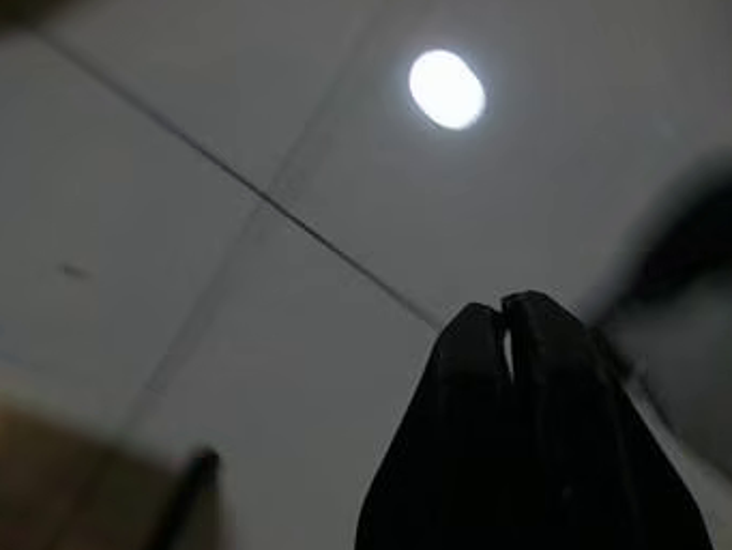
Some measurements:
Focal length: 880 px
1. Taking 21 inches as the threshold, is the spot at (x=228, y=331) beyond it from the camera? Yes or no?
yes
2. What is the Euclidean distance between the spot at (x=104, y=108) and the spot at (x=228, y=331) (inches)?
approx. 7.6 inches
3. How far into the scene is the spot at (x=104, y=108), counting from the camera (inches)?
approx. 26.6 inches
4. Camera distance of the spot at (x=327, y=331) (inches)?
approx. 26.4 inches
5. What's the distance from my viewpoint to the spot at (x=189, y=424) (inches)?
approx. 28.7 inches
